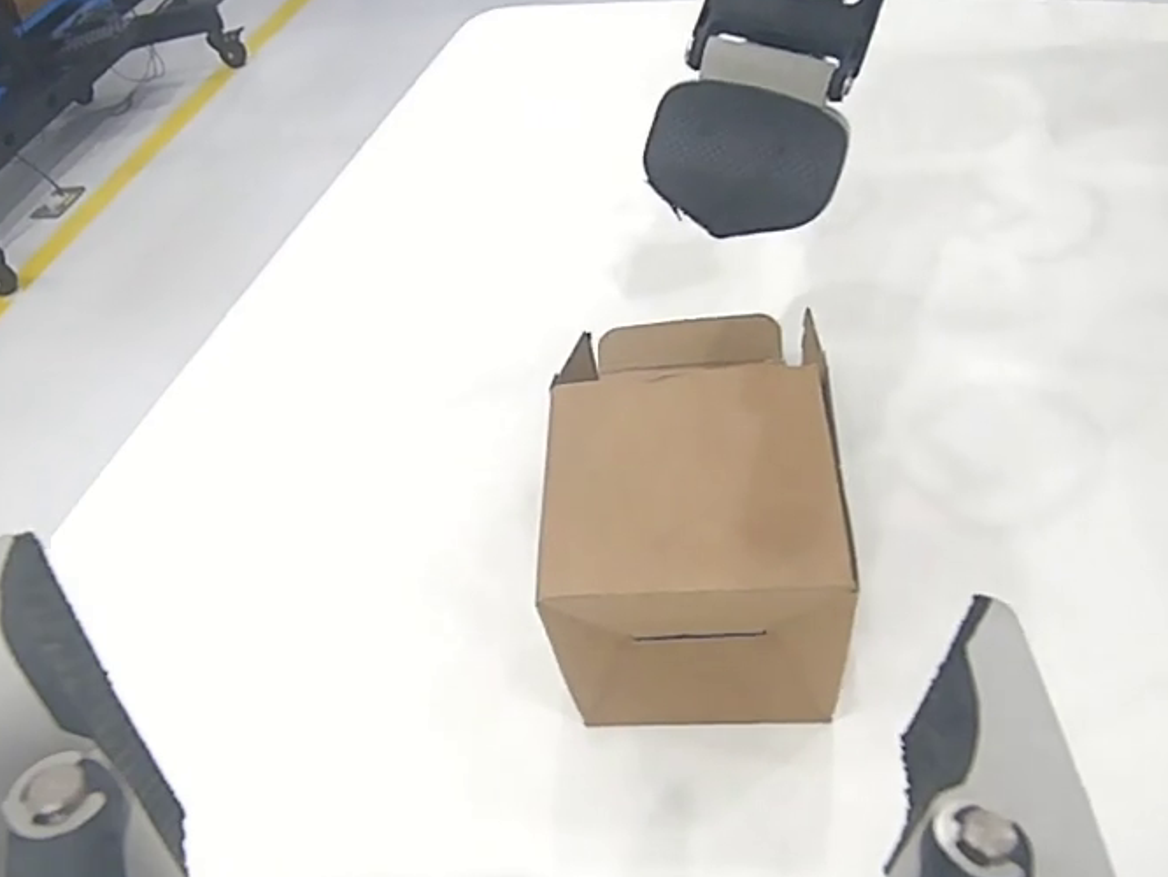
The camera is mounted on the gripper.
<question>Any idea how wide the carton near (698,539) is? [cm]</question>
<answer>8.2 centimetres, roughly.</answer>
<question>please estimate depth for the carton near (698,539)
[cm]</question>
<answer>That's 22.4 centimetres.</answer>
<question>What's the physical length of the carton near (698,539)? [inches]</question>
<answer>5.4 inches.</answer>
